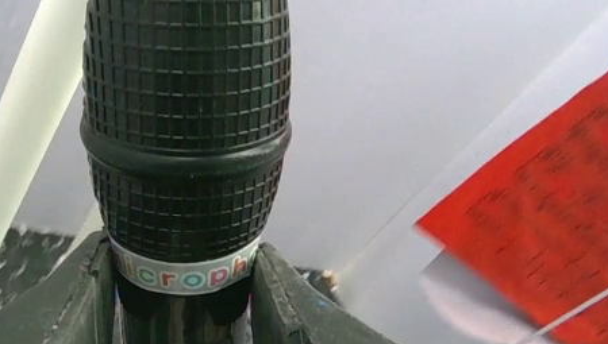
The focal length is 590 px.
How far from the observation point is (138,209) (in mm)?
112

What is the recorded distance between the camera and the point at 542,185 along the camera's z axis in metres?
0.388

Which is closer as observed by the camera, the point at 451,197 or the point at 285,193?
the point at 451,197

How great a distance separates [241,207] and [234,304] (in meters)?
0.027

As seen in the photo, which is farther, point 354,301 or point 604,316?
point 354,301

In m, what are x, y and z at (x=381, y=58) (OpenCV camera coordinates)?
(0.104, -0.159, 0.854)

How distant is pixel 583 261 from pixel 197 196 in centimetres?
37.8

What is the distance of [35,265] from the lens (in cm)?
74.6

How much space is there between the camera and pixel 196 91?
10.2 cm

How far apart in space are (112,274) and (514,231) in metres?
0.332

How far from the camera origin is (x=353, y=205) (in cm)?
107.5

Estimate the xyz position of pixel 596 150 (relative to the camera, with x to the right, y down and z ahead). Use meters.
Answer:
(0.169, -0.013, 0.381)

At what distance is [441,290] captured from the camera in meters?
0.421

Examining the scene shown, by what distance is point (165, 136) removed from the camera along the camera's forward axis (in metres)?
0.105

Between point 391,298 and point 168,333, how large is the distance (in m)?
1.039

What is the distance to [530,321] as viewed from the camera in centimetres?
44.7

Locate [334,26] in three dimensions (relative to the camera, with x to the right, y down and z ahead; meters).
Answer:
(0.035, -0.189, 0.779)

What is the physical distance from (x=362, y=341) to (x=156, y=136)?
0.051 m

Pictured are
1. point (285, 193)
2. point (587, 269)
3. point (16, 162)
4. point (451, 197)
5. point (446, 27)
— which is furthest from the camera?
point (285, 193)

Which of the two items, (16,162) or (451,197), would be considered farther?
(451,197)

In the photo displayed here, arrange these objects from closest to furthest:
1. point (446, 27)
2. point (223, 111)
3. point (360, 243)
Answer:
point (223, 111)
point (446, 27)
point (360, 243)

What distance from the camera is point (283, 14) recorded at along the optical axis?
0.362 ft

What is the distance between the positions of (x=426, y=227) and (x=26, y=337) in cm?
33.3
